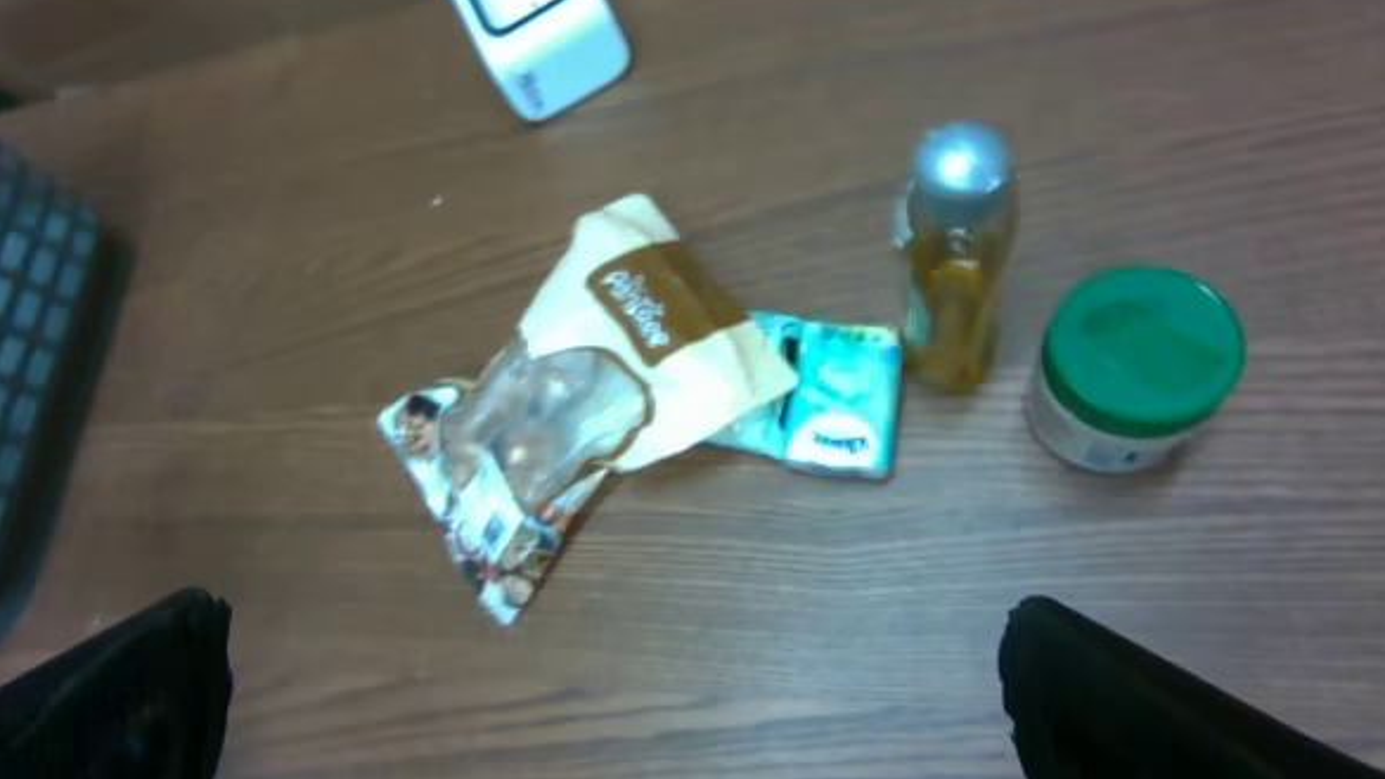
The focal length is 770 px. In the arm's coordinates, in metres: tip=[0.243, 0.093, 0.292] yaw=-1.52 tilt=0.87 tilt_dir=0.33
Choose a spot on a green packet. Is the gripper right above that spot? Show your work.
Green packet: pixel (822, 427)
Going straight down, the gripper lands at: (839, 662)
Gap right in the picture ≈ 0.004 m
Gap up in the picture ≈ 0.108 m
Picture right, in the arm's axes = (cos(yaw), sin(yaw)) = (cos(-1.52), sin(-1.52)) = (0.051, -0.999)
Picture up, in the arm's axes = (-sin(yaw), cos(yaw)) = (0.999, 0.051)
Move = gap right * picture right + gap up * picture up = 0.004 * (0.051, -0.999) + 0.108 * (0.999, 0.051) = (0.108, 0.002) m
Target = tip + move = (0.243, 0.093) + (0.108, 0.002) = (0.351, 0.095) m
Length of the move = sqrt(0.108^2 + 0.002^2) = 0.108 m
Lined up (within 0.02 m)? 0.108 >= 0.02, so no
